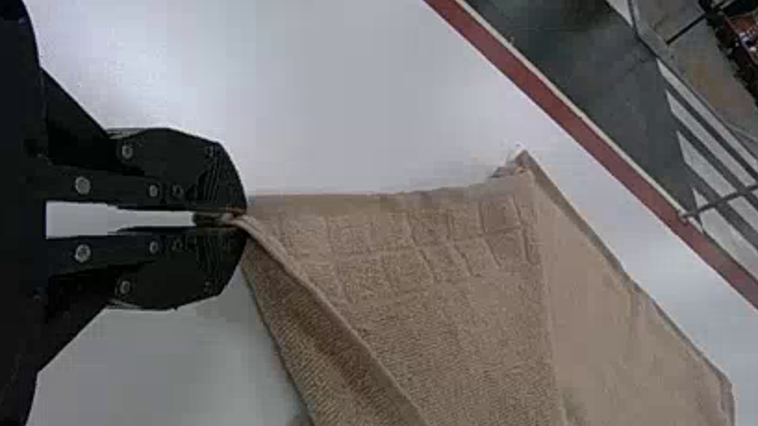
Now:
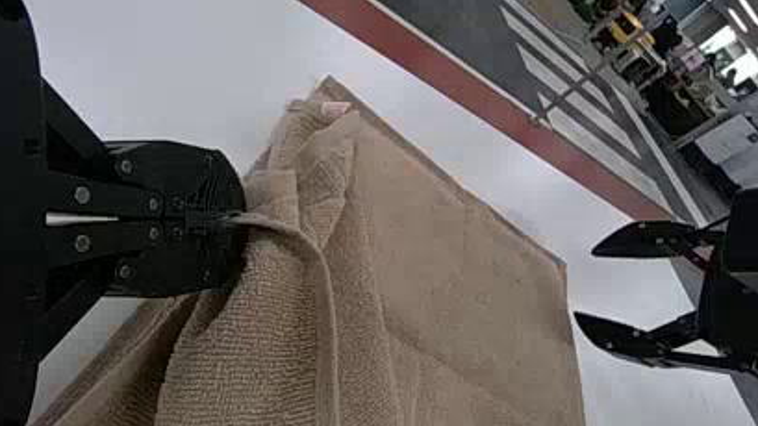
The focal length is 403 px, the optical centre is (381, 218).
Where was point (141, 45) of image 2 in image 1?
[398, 100]
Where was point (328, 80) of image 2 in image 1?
[524, 153]
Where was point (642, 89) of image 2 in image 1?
out of view
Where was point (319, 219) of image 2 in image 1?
[516, 275]
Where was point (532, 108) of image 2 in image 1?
[683, 204]
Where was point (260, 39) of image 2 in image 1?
[477, 106]
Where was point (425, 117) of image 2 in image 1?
[602, 200]
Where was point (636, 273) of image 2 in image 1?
out of view
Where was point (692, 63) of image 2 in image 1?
out of view
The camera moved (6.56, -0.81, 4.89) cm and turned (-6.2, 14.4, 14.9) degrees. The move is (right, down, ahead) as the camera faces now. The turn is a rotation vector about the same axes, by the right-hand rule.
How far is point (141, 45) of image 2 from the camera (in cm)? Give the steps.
Same point in image 1: (398, 100)
Lens distortion: small
With the camera's turn undone = (398, 100) rotated by (6.2, -14.4, -14.9) degrees = (256, 60)
Parallax in x = 256 − 141 = 115 px
Pixels from centre = 256 − 381 = -125 px
Depth = (focal length × move right − pixels from centre × move ahead) ÷ parallax = (403 × 6.56 − (-125) × 4.89) ÷ 115 = (2643.68 − (-611.25)) ÷ 115 = 3254.93 ÷ 115 = 28.3 cm
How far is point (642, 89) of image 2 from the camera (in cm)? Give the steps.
Same point in image 1: out of view, so can't triangulate
Depth by eye ≈ 708.1 cm
